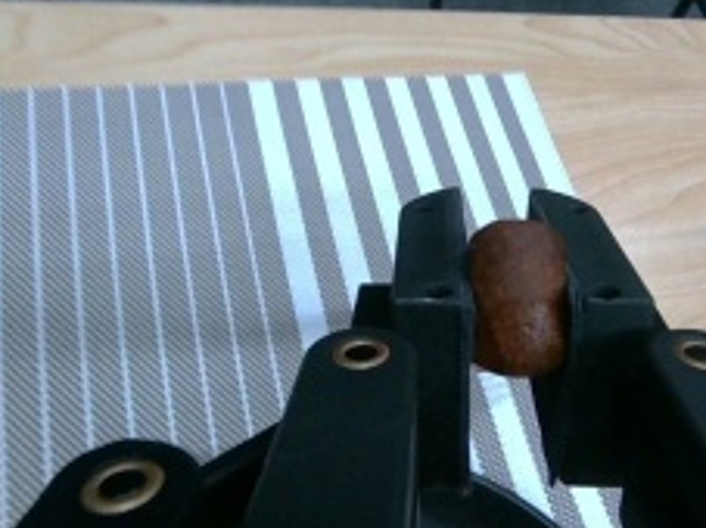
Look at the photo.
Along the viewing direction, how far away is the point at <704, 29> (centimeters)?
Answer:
around 41.8 cm
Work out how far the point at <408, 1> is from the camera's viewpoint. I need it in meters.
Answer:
around 1.239 m
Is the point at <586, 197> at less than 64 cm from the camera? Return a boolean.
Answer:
true
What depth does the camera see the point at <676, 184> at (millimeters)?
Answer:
around 348 mm
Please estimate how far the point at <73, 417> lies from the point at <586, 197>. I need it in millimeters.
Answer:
around 244 mm
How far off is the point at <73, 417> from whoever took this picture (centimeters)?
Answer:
around 23.8 cm
